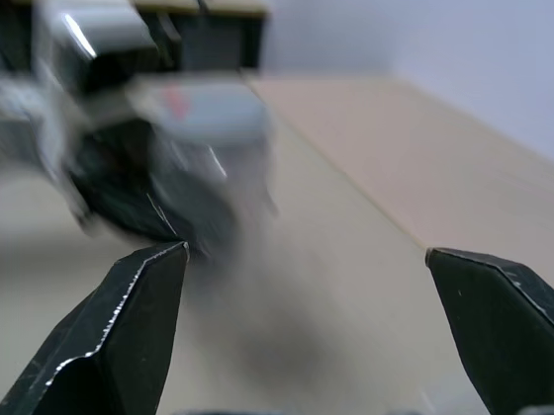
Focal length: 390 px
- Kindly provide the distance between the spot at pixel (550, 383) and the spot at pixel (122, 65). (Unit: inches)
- around 7.2 in
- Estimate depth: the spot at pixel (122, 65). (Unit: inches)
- around 6.8 in
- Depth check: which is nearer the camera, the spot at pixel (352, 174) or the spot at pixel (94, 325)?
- the spot at pixel (94, 325)
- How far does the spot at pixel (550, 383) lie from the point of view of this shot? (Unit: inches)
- around 2.4 in
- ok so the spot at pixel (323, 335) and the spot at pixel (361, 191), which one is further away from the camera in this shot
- the spot at pixel (361, 191)
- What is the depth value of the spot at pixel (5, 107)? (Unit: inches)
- around 9.0 in
